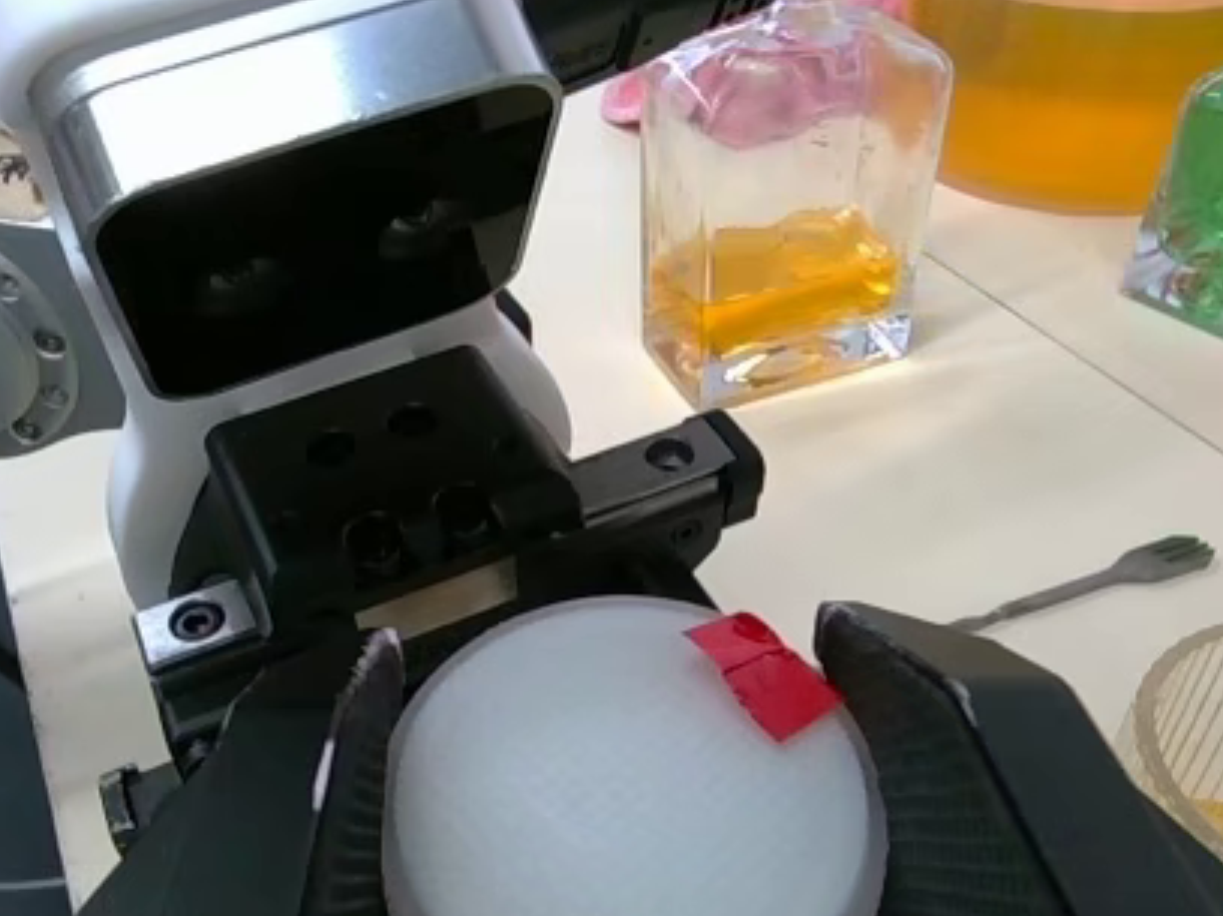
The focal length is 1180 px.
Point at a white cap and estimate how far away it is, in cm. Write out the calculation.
Position in the image: (632, 815)
Endpoints: (387, 867), (875, 901)
Size in the image = √((875 − 387)² + (901 − 867)²) = 489 px
Actual size ≈ 3.3 cm
Depth = focal length × actual size / size in the image = 1180 × 3.3 / 489 = 8.0 cm
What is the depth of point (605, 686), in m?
0.091
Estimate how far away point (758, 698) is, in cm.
8.8
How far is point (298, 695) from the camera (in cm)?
8.1
